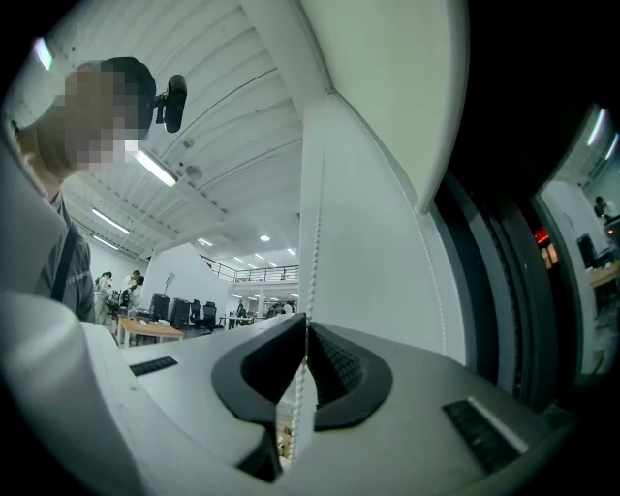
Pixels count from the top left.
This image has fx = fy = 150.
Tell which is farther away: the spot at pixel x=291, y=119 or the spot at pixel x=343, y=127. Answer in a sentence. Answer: Comparing the spot at pixel x=343, y=127 and the spot at pixel x=291, y=119, the more distant object is the spot at pixel x=291, y=119.
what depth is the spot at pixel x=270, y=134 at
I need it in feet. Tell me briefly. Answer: The depth of the spot at pixel x=270, y=134 is 3.7 feet.
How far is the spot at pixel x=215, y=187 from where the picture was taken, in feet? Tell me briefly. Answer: The spot at pixel x=215, y=187 sits 5.6 feet from the camera.
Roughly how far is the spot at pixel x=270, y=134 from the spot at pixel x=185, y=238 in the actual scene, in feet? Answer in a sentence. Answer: The distance separating the spot at pixel x=270, y=134 and the spot at pixel x=185, y=238 is roughly 9.3 feet.
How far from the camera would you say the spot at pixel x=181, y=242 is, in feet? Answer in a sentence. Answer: The camera is separated from the spot at pixel x=181, y=242 by 9.0 feet.
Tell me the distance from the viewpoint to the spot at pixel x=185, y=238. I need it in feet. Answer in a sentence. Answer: The scene depth at the spot at pixel x=185, y=238 is 8.6 feet.
